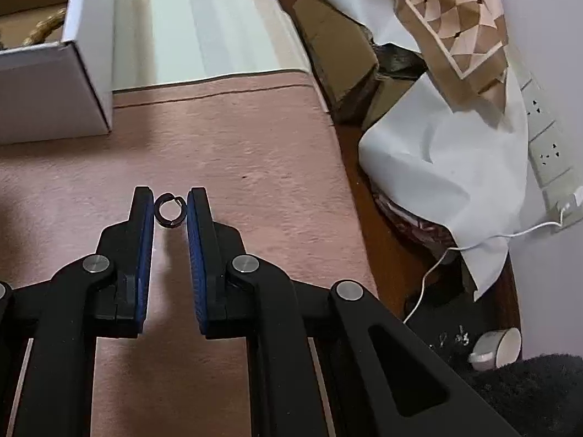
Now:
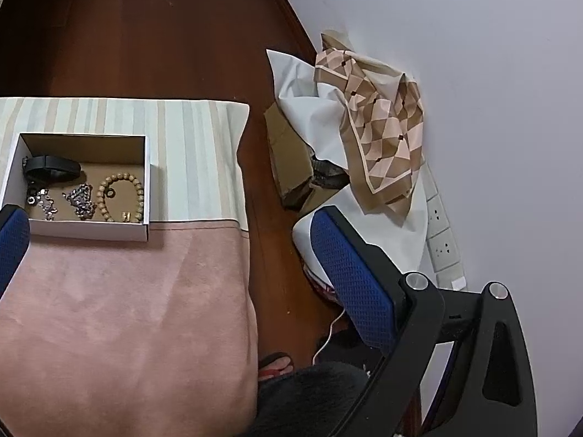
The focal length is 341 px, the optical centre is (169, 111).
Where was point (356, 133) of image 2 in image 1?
[416, 11]
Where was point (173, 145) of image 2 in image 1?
out of view
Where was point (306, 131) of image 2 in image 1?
[356, 9]
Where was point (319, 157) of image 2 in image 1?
[379, 41]
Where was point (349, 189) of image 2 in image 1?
[428, 78]
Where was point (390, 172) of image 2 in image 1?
[479, 46]
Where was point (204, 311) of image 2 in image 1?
hidden
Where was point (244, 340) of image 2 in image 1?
hidden
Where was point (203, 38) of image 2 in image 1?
out of view
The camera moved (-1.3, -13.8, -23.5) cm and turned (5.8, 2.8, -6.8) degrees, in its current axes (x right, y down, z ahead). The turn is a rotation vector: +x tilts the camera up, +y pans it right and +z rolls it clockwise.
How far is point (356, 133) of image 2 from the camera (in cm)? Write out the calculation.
Same point in image 1: (416, 11)
Lens distortion: too large to triangulate
Depth by eye: about 77.4 cm
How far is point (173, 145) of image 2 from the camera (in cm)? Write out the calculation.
Same point in image 1: out of view, so can't triangulate
Depth by eye: about 49.6 cm
